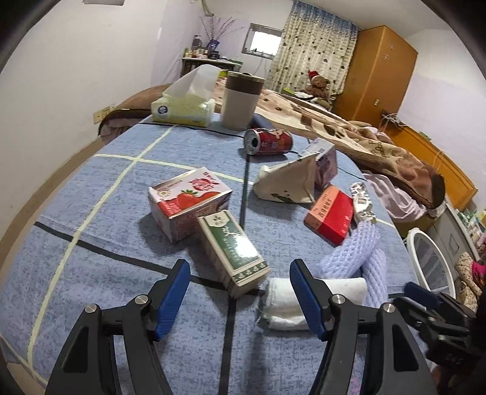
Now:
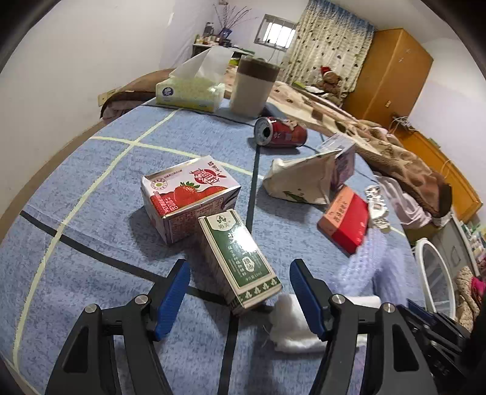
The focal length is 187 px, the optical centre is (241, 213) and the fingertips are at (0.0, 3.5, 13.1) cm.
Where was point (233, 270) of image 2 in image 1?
[228, 257]
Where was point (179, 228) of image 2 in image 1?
[183, 228]
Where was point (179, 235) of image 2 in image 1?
[183, 234]
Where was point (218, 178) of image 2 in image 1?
[213, 185]
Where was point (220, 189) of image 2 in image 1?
[214, 194]
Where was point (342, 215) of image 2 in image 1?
[326, 210]
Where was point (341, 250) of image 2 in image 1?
[327, 242]
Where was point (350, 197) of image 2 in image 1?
[335, 194]
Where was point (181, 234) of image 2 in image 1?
[184, 233]
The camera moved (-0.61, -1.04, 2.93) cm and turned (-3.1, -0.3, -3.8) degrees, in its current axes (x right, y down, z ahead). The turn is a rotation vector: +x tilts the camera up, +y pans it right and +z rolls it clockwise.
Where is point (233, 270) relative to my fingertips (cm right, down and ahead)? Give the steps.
In image 1: (228, 257)
Lens distortion: small
Corrected for the turn = (228, 257) rotated by (3.1, 0.3, 3.8) degrees = (227, 246)
Shift in y = 246 - 270 = -24 px
Pixels from centre = 246 - 213 = 33 px
Depth = (focal length * move down - pixels from centre * move ahead) / shift = (187 * (-1.04) - 33 * 2.93) / (-24) = (-194.48 - 96.69) / (-24) = -291.17 / (-24) = 12.1 cm
Right of the camera = (x - centre x) * depth / focal length = (233 - 241) * 12.1 / 187 = -0.5 cm
Down from the camera = (y - centre y) * depth / focal length = (270 - 213) * 12.1 / 187 = 3.7 cm
From the fingertips = (right, down, depth) - fingertips = (-0.5, 3.7, 12.1) - (0.0, 3.5, 13.1) = (-0.5, 0.2, -1.0) cm
Would the fingertips close on that exact spot? yes
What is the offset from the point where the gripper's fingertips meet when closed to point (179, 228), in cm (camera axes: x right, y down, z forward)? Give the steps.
In image 1: (183, 228)
Lens distortion: small
Corrected for the turn = (183, 228) rotated by (3.1, 0.3, 3.8) degrees = (184, 214)
Shift in y = 214 - 228 = -14 px
Pixels from centre = 214 - 213 = 1 px
Depth = (focal length * move down - pixels from centre * move ahead) / shift = (187 * (-1.04) - 1 * 2.93) / (-14) = (-194.48 - 2.93) / (-14) = -197.41 / (-14) = 14.1 cm
Right of the camera = (x - centre x) * depth / focal length = (179 - 241) * 14.1 / 187 = -4.7 cm
Down from the camera = (y - centre y) * depth / focal length = (228 - 213) * 14.1 / 187 = 1.1 cm
From the fingertips = (right, down, depth) - fingertips = (-4.7, 1.1, 14.1) - (0.0, 3.5, 13.1) = (-4.7, -2.4, 1.0) cm
Would the fingertips close on that exact spot? no
